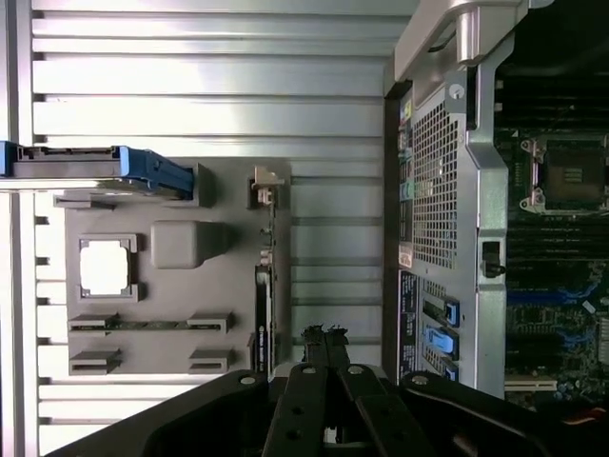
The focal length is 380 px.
Measured from the camera, the gpu at [264, 315] is 29 centimeters away.
The spot at [500, 124] appears at a camera distance of 35 centimeters.
From the lens, the spot at [191, 334] is about 36 centimeters away.
Relative to the camera, the spot at [374, 210] sits at a depth of 37 centimeters.
Measured point to point, the gpu at [264, 315] and the spot at [374, 210] are 15 centimeters apart.
Measured point to point, the spot at [500, 124] and the spot at [115, 23] are 38 centimeters apart.
The spot at [580, 212] appears at a camera distance of 35 centimeters.
The depth at the spot at [283, 102] is 36 centimeters.
